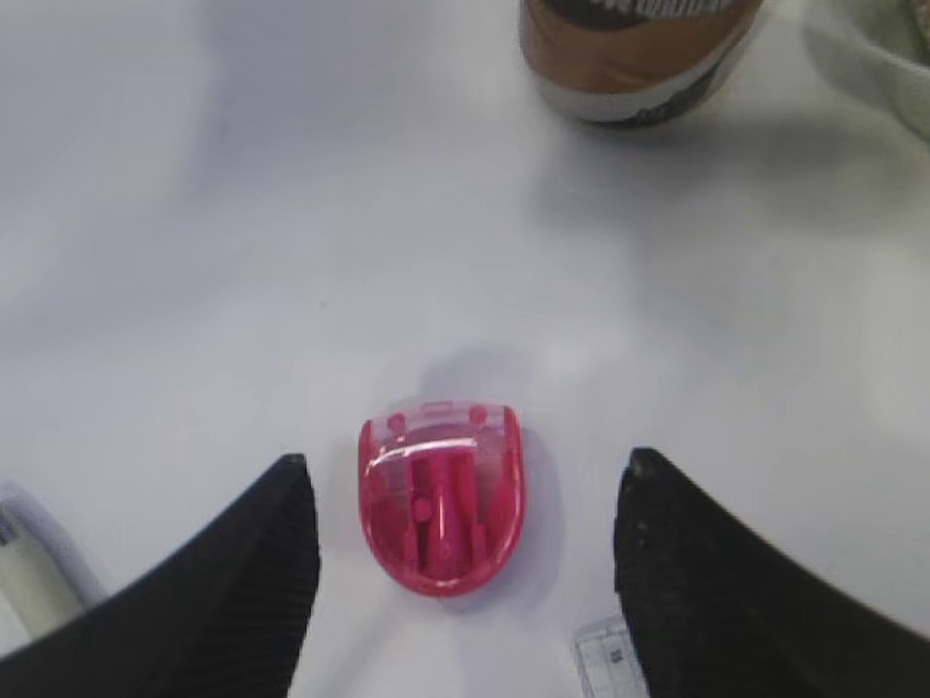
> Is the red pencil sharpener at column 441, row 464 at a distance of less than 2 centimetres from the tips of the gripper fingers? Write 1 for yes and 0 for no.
0
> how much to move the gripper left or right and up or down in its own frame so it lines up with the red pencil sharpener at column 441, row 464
0.4 centimetres to the left; 2.0 centimetres down
